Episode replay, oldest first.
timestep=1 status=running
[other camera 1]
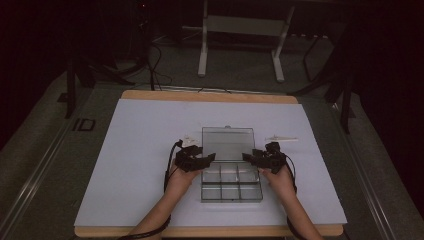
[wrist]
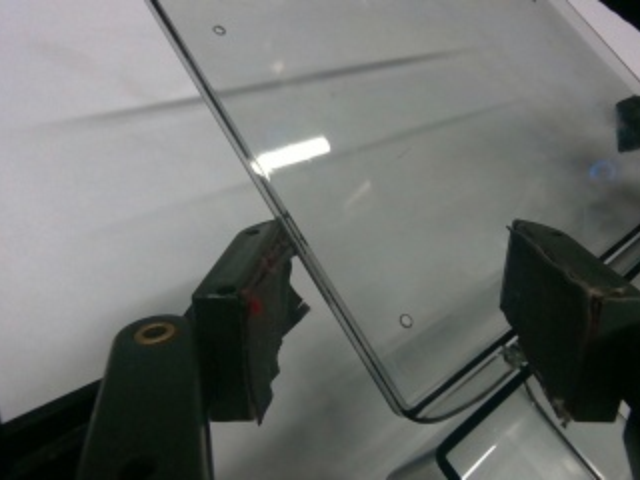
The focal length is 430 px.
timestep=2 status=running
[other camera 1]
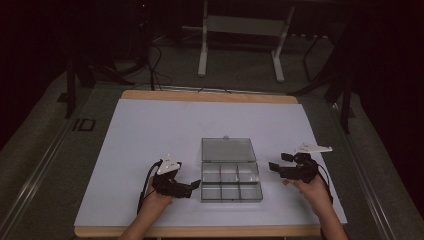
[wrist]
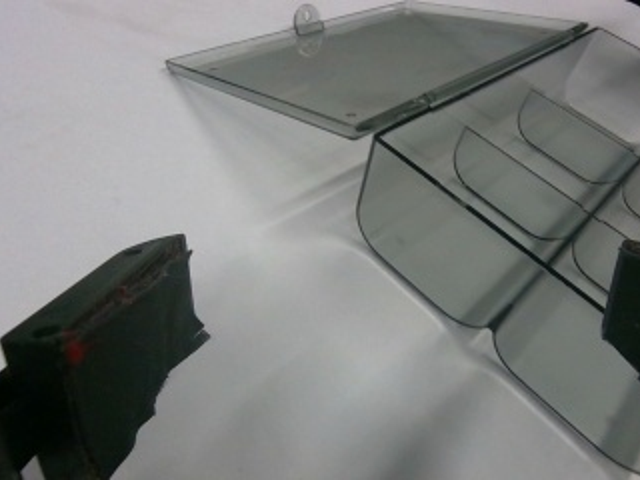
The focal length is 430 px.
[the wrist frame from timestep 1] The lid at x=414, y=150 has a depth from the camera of 7.6 inches.
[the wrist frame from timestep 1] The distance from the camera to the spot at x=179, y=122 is 6.9 inches.
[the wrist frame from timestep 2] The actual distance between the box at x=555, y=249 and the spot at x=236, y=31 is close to 7.9 inches.
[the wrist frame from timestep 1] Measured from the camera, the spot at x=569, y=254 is 3.1 inches away.
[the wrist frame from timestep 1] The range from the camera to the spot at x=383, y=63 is 9.0 inches.
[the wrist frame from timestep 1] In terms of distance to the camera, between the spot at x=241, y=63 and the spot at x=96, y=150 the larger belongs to the spot at x=241, y=63.
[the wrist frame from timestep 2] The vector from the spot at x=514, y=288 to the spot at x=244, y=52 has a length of 7.3 inches.
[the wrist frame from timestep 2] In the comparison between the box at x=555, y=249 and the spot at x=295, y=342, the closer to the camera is the spot at x=295, y=342.
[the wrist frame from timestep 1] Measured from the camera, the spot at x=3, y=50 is 7.0 inches away.
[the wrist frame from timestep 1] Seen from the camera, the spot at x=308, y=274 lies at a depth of 5.5 inches.
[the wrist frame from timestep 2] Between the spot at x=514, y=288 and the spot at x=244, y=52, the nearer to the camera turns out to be the spot at x=514, y=288.
